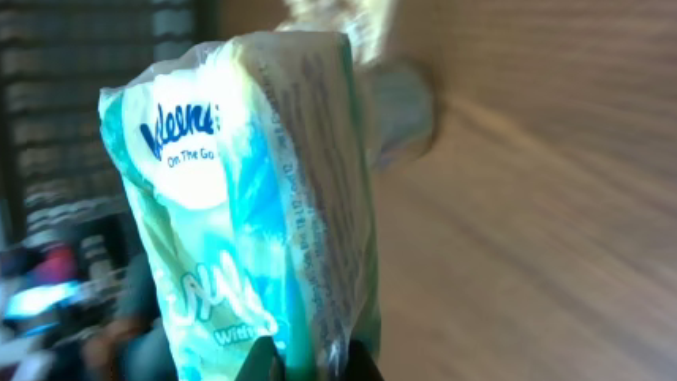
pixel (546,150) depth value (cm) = 26.5
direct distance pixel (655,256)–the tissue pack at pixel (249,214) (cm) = 20.8
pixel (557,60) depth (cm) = 25.2
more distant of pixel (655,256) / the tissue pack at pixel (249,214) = pixel (655,256)
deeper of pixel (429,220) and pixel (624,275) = pixel (429,220)
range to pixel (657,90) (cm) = 21.5
